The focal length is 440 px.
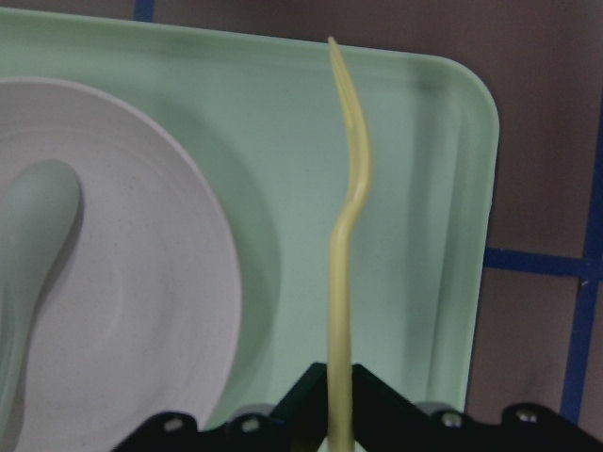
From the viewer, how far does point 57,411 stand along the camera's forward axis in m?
0.210

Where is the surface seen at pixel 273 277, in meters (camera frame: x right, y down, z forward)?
(-0.014, 0.024, 0.210)

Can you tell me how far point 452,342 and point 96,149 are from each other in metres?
0.190

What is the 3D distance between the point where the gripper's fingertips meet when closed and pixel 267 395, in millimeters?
60

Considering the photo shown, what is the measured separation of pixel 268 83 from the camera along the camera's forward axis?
8.33 inches

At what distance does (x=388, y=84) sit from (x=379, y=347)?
0.126 metres

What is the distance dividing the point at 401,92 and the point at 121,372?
190 mm

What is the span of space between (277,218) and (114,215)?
7.7 cm

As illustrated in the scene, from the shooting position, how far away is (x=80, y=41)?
0.704ft

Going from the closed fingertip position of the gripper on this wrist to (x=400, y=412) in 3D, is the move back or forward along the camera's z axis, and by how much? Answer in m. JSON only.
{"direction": "back", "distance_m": 0.049}

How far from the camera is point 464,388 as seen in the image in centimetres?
20.4

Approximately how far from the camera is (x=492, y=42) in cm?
20.9

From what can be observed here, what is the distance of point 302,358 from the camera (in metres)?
0.209

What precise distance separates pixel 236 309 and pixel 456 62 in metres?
0.152

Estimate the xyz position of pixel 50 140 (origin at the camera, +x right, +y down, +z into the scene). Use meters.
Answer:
(-0.119, -0.041, 0.206)

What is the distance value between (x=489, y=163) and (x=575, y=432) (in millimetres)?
127

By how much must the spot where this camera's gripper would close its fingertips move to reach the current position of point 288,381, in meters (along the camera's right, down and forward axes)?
(-0.019, 0.016, 0.048)

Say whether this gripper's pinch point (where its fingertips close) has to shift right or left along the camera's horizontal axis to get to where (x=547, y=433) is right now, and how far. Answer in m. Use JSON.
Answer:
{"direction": "right", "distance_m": 0.045}

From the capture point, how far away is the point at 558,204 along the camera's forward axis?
0.209m

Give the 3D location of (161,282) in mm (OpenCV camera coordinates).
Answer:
(-67, 26, 209)

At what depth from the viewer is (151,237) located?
0.677ft

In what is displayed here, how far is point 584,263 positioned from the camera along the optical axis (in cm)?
20.8
